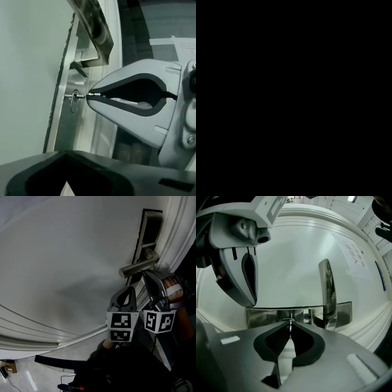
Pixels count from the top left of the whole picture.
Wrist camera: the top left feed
Between the door lock located at x=74, y=101 and the spot at pixel x=26, y=101, the distance is 8.0 centimetres.
In this image, the depth of the door lock located at x=74, y=101 is roughly 16.1 centimetres.
The camera is separated from the spot at pixel x=47, y=33 by 11.4 centimetres.
From the lens, the spot at pixel x=26, y=101 is about 9.0 centimetres away.
When the spot at pixel x=63, y=54 and the spot at pixel x=85, y=129 are compared by camera distance, the farther is the spot at pixel x=85, y=129.
The distance of the spot at pixel x=59, y=125 from the spot at pixel x=47, y=33 is about 12.6 centimetres.
The spot at pixel x=59, y=125 is at a depth of 13.3 centimetres.
